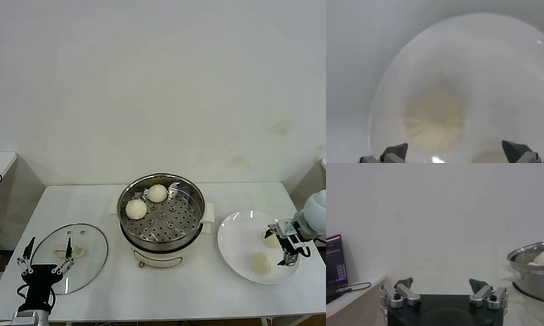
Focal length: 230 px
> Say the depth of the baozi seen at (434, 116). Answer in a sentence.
The z-distance from the camera to the baozi seen at (434, 116) is 12.3 inches.
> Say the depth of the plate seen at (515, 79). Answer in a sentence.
The z-distance from the camera to the plate seen at (515, 79) is 13.3 inches.
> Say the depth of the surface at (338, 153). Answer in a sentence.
The z-distance from the camera to the surface at (338, 153) is 12.0 inches.
